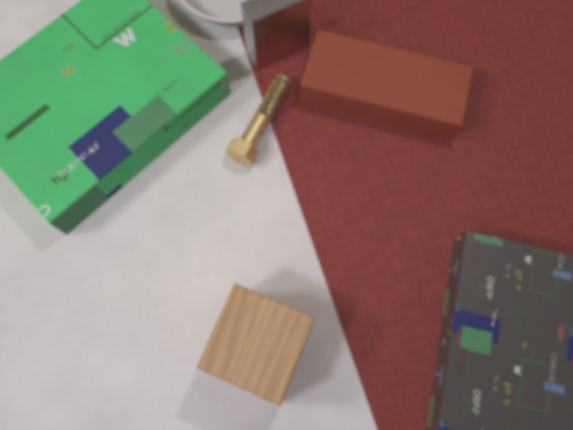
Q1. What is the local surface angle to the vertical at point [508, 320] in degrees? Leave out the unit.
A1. 90

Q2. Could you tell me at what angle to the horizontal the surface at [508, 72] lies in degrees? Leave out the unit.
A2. 0

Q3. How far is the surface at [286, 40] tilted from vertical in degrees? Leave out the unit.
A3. 0

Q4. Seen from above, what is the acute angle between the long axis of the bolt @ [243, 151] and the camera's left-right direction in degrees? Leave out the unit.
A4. 63

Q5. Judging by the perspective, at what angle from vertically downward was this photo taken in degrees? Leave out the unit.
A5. 16

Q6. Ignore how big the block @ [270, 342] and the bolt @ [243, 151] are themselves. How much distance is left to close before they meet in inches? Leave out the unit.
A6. 3.4

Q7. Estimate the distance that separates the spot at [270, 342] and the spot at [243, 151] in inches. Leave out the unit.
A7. 5.1

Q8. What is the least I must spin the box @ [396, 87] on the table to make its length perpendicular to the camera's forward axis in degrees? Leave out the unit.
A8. 16

